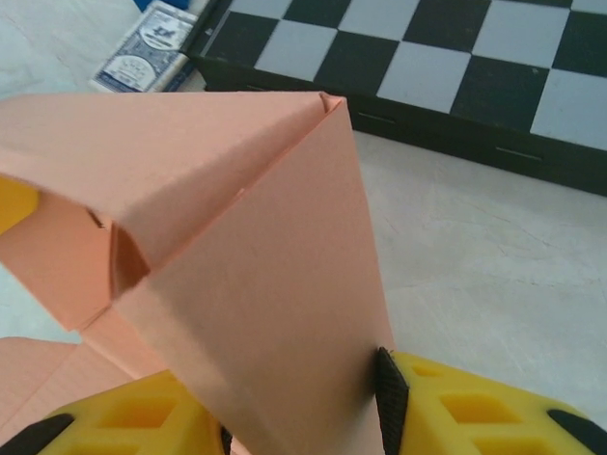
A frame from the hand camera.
Query: Please verify whether the lens is less than 30 inches from the blue-and-white card pack at (x=151, y=45).
A: Yes
B: No
Result: A
Query: Estimate depth: the point at (x=105, y=83).
A: 21.9 inches
B: 11.3 inches
Result: B
Query: What's the depth to the folded panel at (x=277, y=286)?
A: 4.0 inches
B: 2.4 inches
Result: B
Query: From the camera, how far is the point at (x=416, y=100)?
A: 2.2 inches
B: 15.2 inches
C: 4.2 inches
D: 8.0 inches
Result: D
Query: Please estimate how far the point at (x=105, y=83) lies from the folded panel at (x=277, y=286).
A: 5.1 inches
B: 11.6 inches
C: 7.7 inches
Result: B
Query: What's the distance from my viewpoint to the point at (x=344, y=314)?
A: 0.8 inches
B: 6.4 inches
C: 3.1 inches
D: 1.5 inches
Result: C
